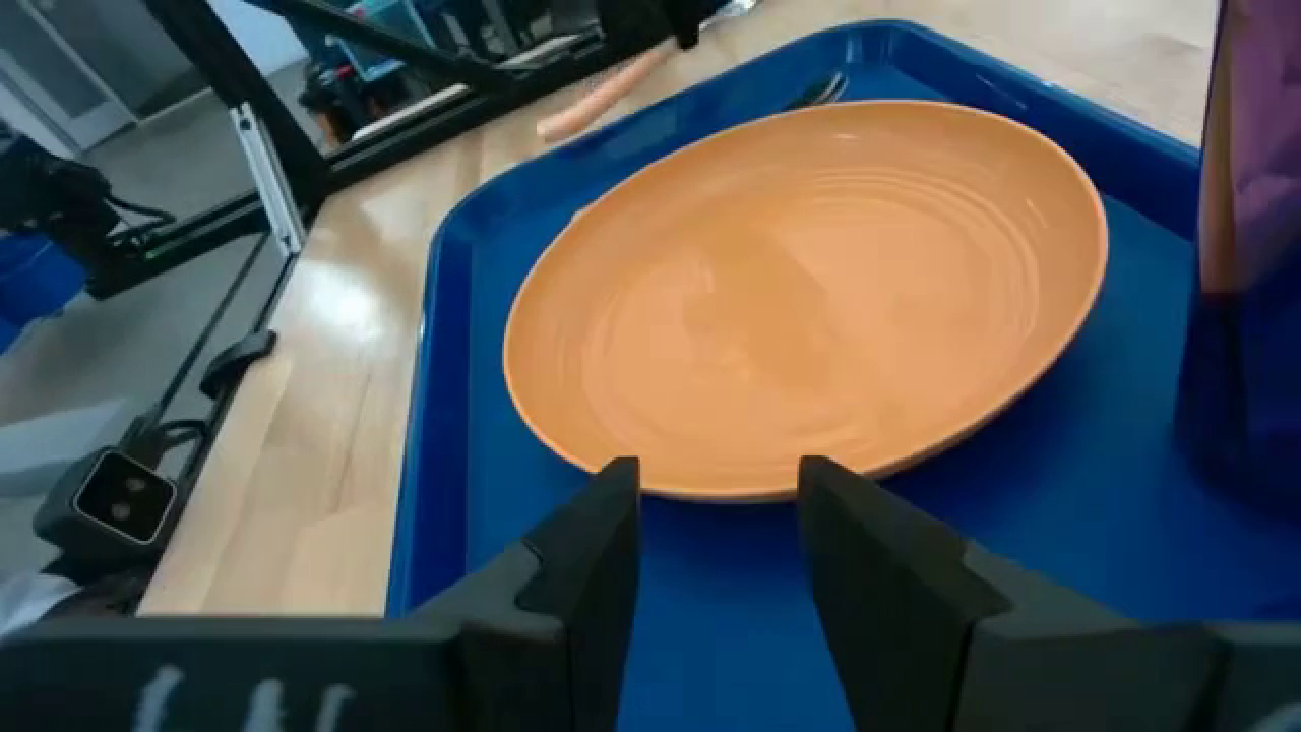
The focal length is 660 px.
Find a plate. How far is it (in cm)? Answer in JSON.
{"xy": [810, 295], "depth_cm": 28.4}
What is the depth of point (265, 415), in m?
0.396
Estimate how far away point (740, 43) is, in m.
0.546
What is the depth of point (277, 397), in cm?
40.6
